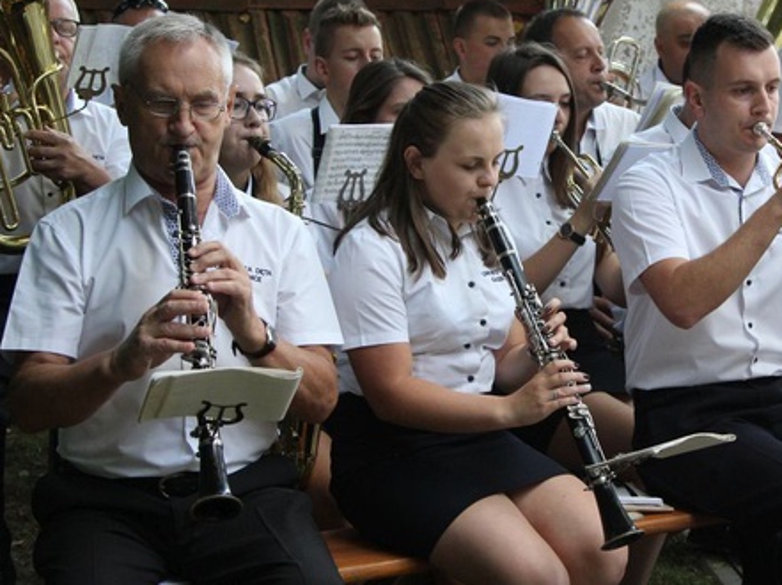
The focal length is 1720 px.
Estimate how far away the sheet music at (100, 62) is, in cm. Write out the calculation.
Endpoints: (107, 23), (86, 100)
Physical size ≈ 23.0 cm
Size in the image = √((107 - 86)² + (100 - 23)²) = 80 px
Depth = focal length · physical size / size in the image = 1720 · 23.0 / 80 = 494.5 cm
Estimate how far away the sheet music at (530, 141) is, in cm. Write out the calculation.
Endpoints: (526, 98), (526, 178)
Physical size ≈ 21.6 cm
Size in the image = 178 - 98 = 80 px
Depth = focal length · physical size / size in the image = 1720 · 21.6 / 80 = 464.4 cm
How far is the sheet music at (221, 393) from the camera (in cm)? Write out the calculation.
Endpoints: (144, 394), (295, 395)
Physical size ≈ 28.1 cm
Size in the image = √((295 - 144)² + (395 - 394)²) = 151 px
Depth = focal length · physical size / size in the image = 1720 · 28.1 / 151 = 320.1 cm
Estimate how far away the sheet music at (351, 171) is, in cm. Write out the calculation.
Endpoints: (358, 124), (336, 208)
Physical size ≈ 22.6 cm
Size in the image = √((358 - 336)² + (208 - 124)²) = 87 px
Depth = focal length · physical size / size in the image = 1720 · 22.6 / 87 = 446.8 cm
